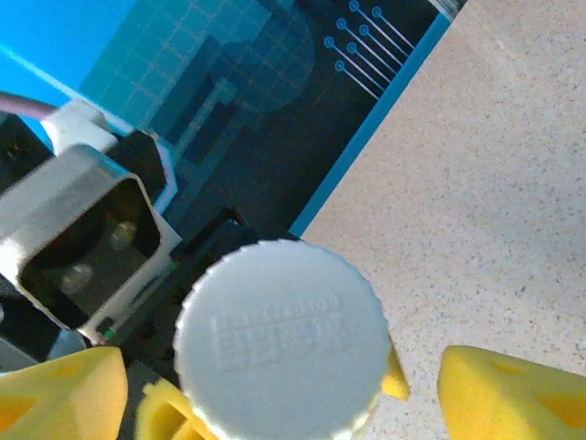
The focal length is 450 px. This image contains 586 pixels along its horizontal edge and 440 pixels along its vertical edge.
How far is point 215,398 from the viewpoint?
0.079 m

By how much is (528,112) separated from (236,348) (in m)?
0.485

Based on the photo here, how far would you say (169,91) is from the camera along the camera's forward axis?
679 millimetres

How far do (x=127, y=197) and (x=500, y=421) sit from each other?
105 millimetres

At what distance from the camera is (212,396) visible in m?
0.080

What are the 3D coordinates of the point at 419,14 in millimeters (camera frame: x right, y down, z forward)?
(224, -364, 777)

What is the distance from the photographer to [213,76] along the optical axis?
69.4cm

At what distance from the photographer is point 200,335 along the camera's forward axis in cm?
8.5

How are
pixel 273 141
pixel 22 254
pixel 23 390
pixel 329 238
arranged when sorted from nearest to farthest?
pixel 23 390 < pixel 22 254 < pixel 329 238 < pixel 273 141

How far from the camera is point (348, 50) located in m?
0.752

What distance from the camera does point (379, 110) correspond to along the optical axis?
767mm

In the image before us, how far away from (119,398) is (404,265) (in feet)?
1.432

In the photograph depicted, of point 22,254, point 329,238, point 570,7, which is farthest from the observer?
point 329,238

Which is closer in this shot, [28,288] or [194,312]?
[194,312]

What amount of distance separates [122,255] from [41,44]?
61.8 cm

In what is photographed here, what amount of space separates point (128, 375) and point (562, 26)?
1.868 ft

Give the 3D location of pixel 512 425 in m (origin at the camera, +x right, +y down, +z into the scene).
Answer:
(0.033, 0.031, 0.068)

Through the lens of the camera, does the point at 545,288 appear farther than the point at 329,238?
No

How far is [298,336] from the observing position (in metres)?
0.085

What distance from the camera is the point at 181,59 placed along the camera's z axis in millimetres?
672

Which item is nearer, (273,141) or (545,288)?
(545,288)

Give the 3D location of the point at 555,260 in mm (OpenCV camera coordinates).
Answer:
(209, 32, 361)

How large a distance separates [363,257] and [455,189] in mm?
140
